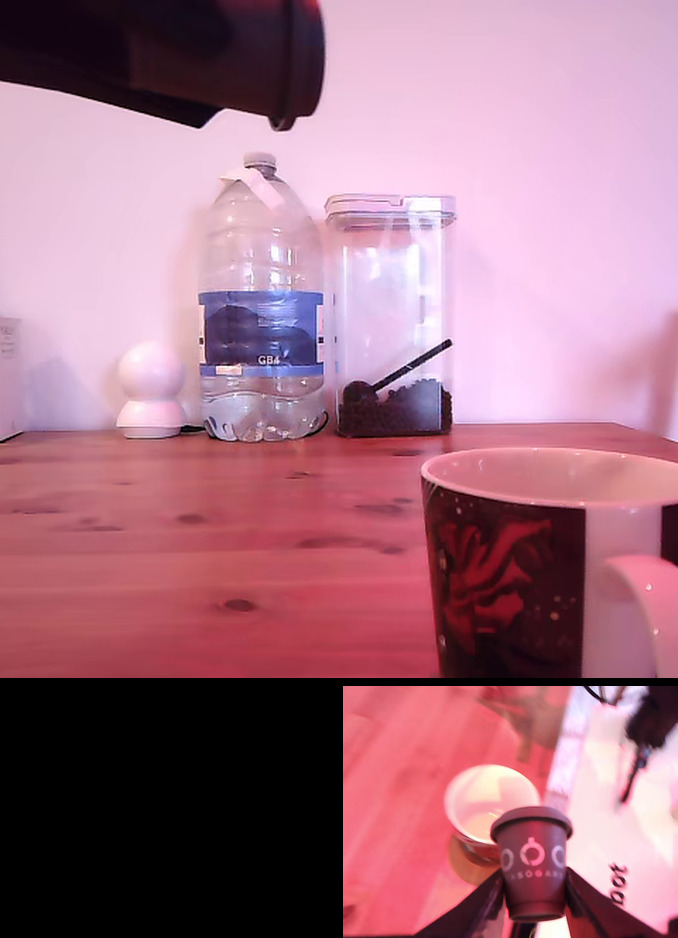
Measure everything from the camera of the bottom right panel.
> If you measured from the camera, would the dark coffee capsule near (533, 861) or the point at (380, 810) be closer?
dark coffee capsule near (533, 861)
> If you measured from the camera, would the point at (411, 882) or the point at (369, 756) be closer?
point at (411, 882)
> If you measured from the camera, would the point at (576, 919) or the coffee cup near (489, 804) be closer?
point at (576, 919)
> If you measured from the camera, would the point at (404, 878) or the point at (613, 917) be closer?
point at (613, 917)
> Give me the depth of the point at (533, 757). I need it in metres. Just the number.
0.399
